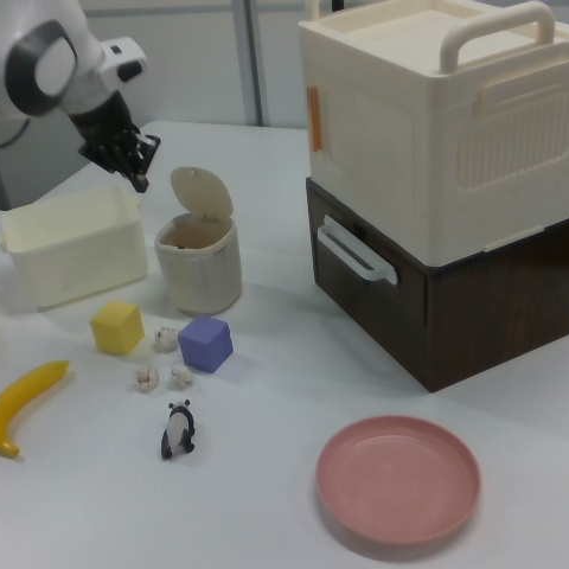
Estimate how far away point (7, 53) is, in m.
0.767
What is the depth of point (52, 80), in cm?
80.2
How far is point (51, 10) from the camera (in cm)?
81.0
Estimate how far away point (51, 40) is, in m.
0.793
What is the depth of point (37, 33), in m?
0.789
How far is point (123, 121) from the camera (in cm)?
95.6
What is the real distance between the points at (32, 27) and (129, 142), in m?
0.224
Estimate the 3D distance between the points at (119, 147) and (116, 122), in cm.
4.4
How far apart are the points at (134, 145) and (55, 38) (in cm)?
21.4
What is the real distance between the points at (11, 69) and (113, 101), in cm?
18.2
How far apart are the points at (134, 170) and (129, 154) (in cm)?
3.0
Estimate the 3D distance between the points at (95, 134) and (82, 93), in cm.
7.0
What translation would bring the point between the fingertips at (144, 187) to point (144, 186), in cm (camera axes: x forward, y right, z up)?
-1.5, 0.2, 0.0
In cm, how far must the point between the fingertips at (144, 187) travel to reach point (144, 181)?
2.5
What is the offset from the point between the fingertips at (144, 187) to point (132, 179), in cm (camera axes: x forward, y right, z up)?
-2.7, -1.4, 0.8
